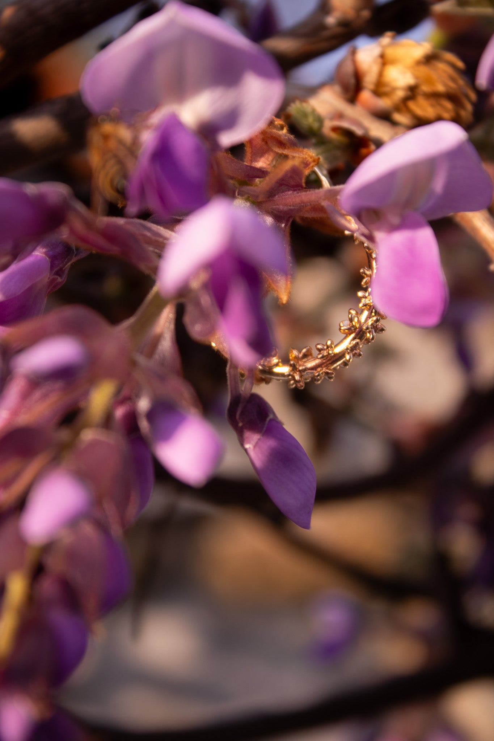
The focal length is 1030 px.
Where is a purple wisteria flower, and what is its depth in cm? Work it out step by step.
Pixel: (229, 271)
Opposite edges: (210, 203), (254, 364)
Span in the image = √((254 - 210)² + (364 - 203)²) = 167 px
Real span ≈ 1.6 cm
Distance from the camera = focal length × real span / span in the image = 1030 × 1.6 / 167 = 9.9 cm
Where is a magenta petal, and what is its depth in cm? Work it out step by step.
Pixel: (275, 457)
Opposite edges: (239, 396), (309, 527)
Span in the image = √((309 - 239)² + (527 - 396)²) = 149 px
Real span ≈ 1.7 cm
Distance from the camera = focal length × real span / span in the image = 1030 × 1.7 / 149 = 11.8 cm
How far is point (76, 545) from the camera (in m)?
0.101
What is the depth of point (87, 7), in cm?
14.8
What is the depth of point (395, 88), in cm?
14.8
